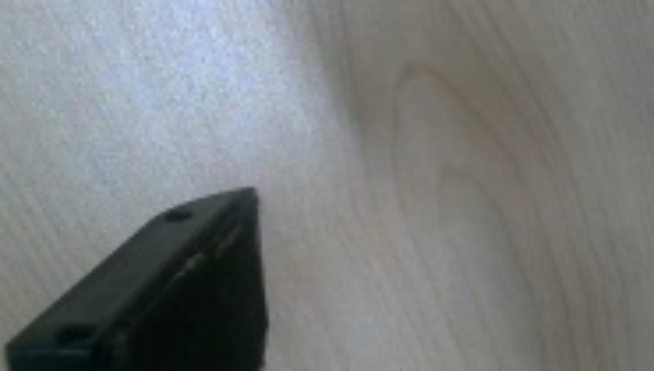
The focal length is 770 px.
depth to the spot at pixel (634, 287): 14.9 cm
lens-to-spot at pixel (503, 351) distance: 15.7 cm
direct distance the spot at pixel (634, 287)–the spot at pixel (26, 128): 12.0 cm
